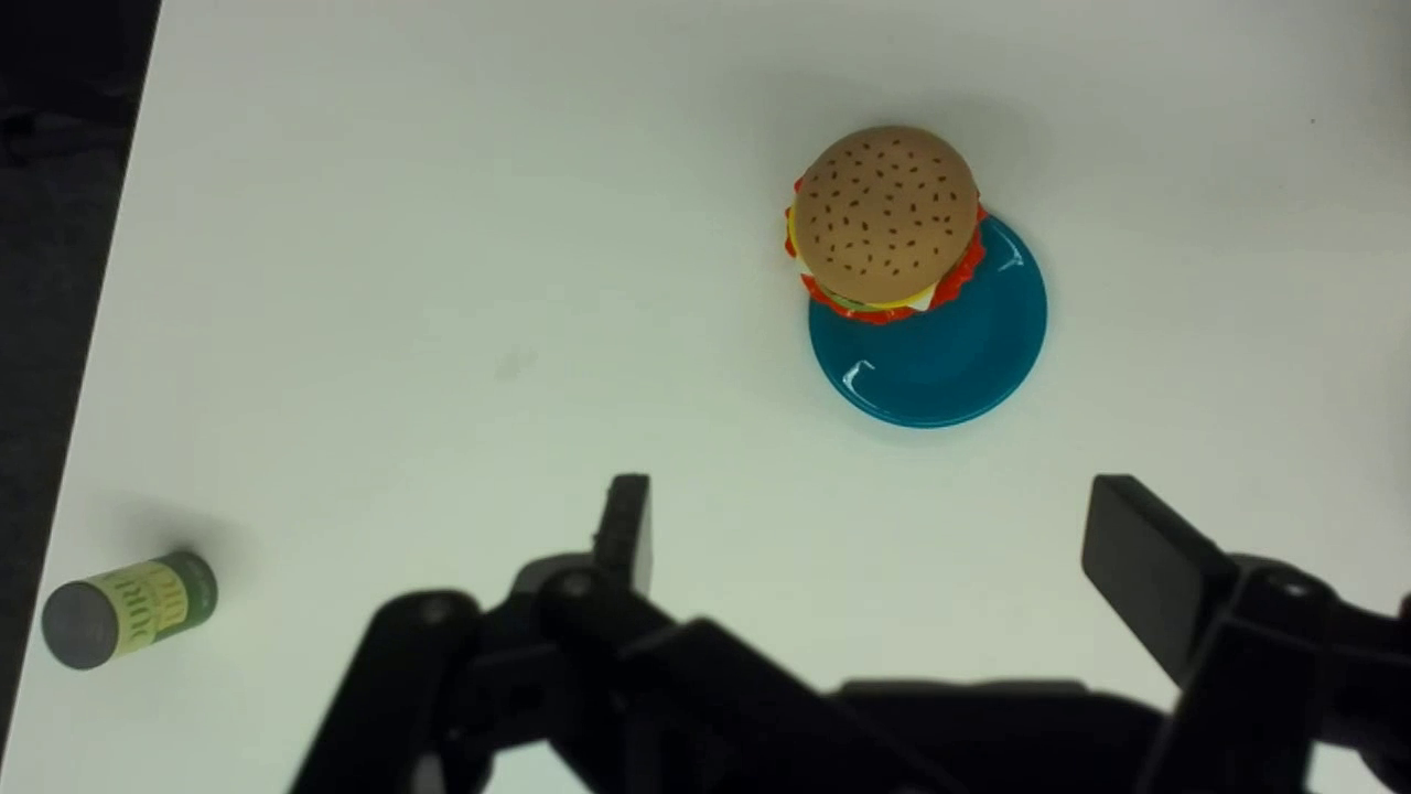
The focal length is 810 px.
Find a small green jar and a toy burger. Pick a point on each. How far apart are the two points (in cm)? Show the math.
Small green jar: at (133, 610), depth ≈ 40.0 cm
Toy burger: at (887, 215), depth ≈ 29.0 cm
Difference across the image ≈ 38.8 cm
Depth difference = 40.0 − 29.0 = 11.0 cm
Distance = √(difference across the image² + depth difference²) = √(38.8² + 11.0²) = 40.3 cm
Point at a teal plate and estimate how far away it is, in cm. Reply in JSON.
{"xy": [948, 364], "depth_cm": 35.4}
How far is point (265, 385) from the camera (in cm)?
43.3
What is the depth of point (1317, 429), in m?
0.331
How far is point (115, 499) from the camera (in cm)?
45.8
